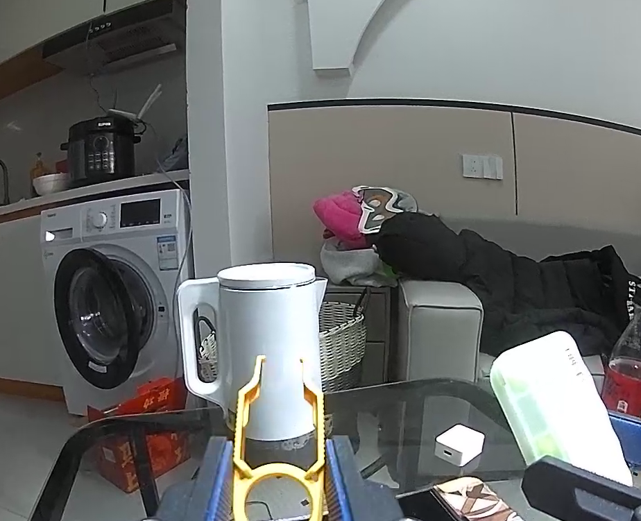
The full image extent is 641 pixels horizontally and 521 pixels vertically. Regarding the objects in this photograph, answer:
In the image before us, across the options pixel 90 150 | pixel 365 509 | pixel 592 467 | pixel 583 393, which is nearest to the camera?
pixel 365 509

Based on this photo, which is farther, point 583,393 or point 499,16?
point 499,16

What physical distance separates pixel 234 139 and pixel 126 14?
850 millimetres

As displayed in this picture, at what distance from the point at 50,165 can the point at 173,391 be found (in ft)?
5.374

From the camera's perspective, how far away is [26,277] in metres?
1.486

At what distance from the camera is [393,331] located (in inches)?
55.22

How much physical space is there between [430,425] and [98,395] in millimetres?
1248

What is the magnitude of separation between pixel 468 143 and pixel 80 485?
173.3cm

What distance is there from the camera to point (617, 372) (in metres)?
0.322

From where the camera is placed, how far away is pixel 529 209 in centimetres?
164.8

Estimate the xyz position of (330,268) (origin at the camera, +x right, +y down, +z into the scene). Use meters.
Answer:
(0.035, 0.026, 1.472)

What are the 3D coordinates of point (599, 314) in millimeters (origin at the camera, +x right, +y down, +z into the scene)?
(844, 120, 1083)

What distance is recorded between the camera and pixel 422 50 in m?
1.681

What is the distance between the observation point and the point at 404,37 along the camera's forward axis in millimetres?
1685

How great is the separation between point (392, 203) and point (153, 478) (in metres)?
1.295

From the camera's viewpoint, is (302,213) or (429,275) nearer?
(429,275)

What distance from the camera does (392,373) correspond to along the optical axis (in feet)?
4.583

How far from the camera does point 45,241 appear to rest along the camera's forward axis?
4.344 ft

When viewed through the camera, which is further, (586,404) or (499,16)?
(499,16)

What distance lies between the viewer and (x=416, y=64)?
66.55 inches

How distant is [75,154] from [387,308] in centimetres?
125.9

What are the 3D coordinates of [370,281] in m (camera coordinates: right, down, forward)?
(0.166, 0.066, 1.408)

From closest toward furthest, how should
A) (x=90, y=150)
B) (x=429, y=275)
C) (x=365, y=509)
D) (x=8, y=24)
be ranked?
(x=365, y=509)
(x=429, y=275)
(x=90, y=150)
(x=8, y=24)
